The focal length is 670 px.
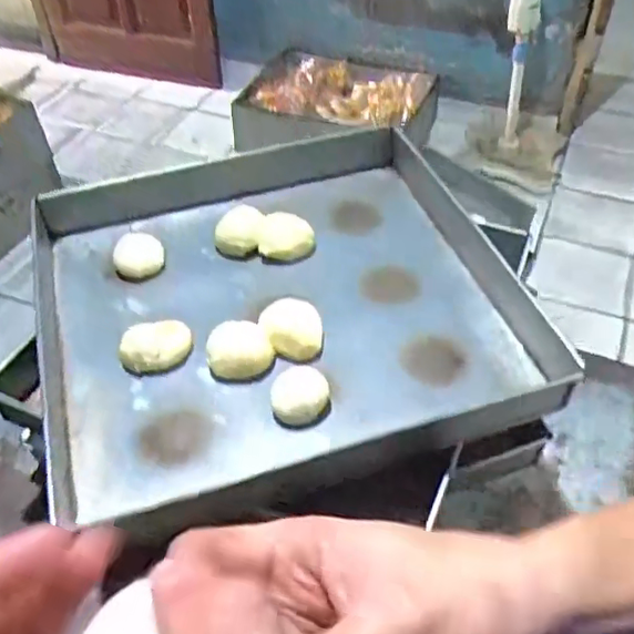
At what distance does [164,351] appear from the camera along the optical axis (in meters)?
0.67

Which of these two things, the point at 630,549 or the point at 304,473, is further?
the point at 304,473

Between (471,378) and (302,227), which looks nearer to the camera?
(471,378)

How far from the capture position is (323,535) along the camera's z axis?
246mm

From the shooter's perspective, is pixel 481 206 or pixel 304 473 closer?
pixel 304 473

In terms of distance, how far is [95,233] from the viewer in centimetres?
85.1

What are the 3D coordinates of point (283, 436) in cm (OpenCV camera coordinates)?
(-3.2, 11.3, 63.6)

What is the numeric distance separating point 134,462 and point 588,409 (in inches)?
22.24

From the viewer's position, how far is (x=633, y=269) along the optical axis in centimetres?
222.9

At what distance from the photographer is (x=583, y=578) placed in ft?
0.80

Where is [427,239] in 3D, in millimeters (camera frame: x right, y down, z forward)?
(134, -94, 819)

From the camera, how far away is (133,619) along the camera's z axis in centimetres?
16.4

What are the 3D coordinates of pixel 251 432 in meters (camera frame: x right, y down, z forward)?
(-0.062, 0.109, 0.634)

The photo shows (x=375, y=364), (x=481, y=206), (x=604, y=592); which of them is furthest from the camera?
(x=481, y=206)

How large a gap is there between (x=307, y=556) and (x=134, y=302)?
58.7cm

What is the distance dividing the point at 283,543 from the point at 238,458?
385 mm

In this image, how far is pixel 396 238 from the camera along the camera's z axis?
0.81 meters

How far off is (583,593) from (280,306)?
1.622 ft

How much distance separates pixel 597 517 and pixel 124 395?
1.642 ft

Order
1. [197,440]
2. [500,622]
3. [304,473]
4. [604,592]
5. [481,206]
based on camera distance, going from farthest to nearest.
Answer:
[481,206] > [197,440] > [304,473] > [604,592] > [500,622]

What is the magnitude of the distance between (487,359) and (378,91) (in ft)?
7.76

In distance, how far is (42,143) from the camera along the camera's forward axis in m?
2.60

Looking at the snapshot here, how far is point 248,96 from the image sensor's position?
274.5 centimetres
